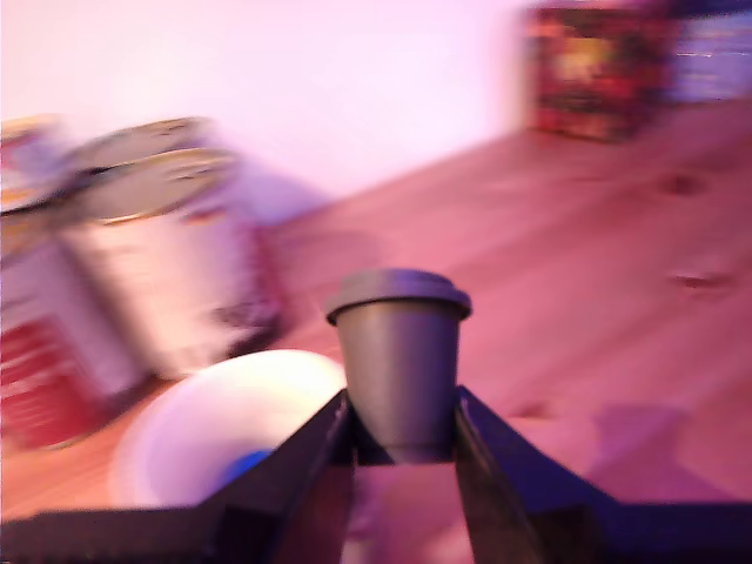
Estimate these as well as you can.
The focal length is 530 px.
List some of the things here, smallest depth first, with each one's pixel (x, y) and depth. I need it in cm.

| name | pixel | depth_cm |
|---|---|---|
| white bowl | [180, 450] | 21.1 |
| tin can | [173, 236] | 28.8 |
| tin can | [66, 364] | 29.5 |
| tin can | [35, 166] | 31.8 |
| tin can | [126, 145] | 39.2 |
| red patterned box | [601, 71] | 51.2 |

